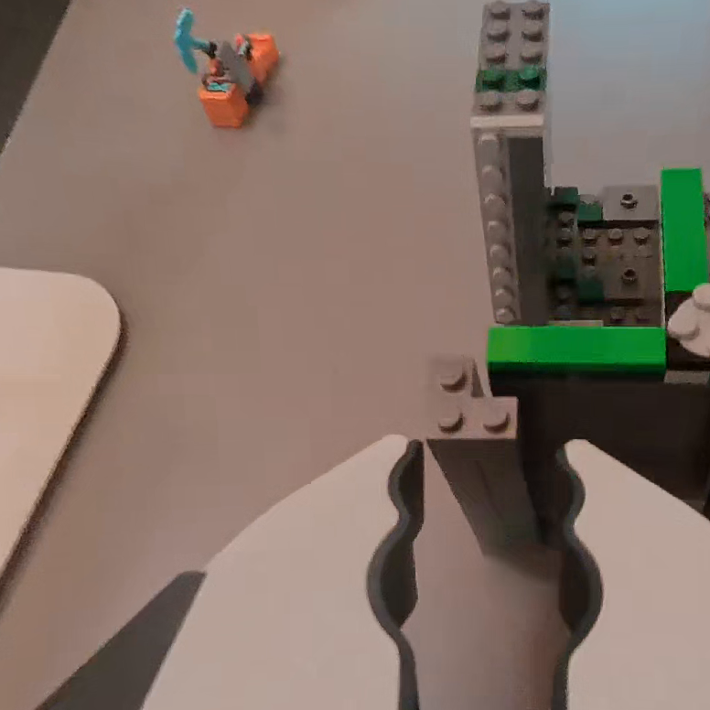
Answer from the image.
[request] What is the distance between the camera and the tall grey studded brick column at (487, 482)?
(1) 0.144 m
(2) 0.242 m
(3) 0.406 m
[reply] (1) 0.144 m
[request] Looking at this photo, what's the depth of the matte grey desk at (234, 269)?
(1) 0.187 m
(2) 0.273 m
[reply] (2) 0.273 m
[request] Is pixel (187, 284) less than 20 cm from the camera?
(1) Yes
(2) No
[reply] (2) No
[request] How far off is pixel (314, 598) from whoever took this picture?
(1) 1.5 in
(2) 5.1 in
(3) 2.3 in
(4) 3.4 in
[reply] (4) 3.4 in
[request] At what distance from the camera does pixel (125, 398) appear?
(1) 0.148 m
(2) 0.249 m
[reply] (2) 0.249 m
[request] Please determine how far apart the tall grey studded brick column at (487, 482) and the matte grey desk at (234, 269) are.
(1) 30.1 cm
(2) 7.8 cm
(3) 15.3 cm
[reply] (3) 15.3 cm
